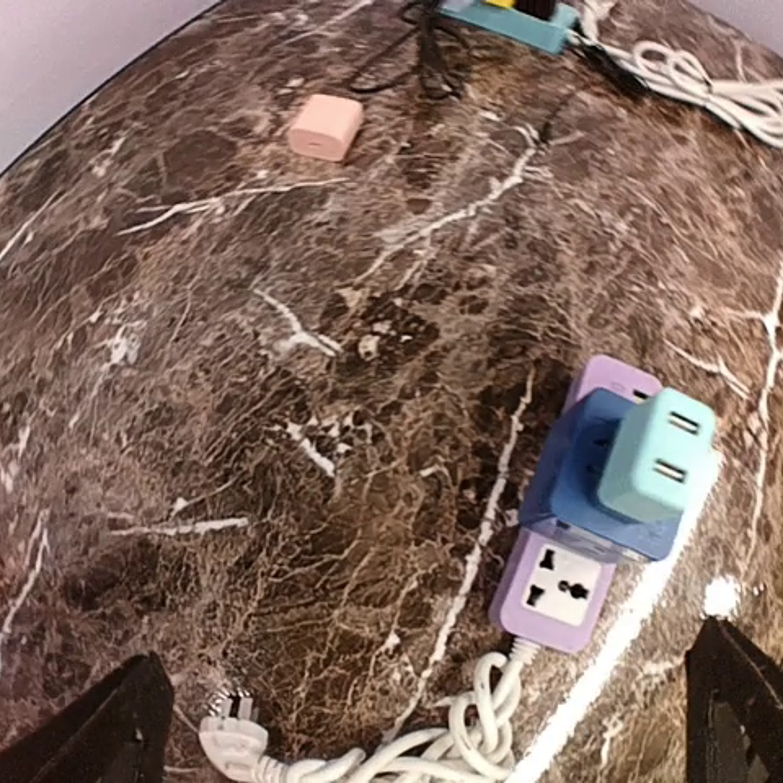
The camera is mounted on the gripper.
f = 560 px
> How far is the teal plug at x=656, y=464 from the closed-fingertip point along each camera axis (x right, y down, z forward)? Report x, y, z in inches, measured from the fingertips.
(3.4, -1.2, 3.1)
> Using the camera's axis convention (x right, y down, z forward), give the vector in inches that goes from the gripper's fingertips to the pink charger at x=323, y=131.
(-1.9, -9.3, 10.6)
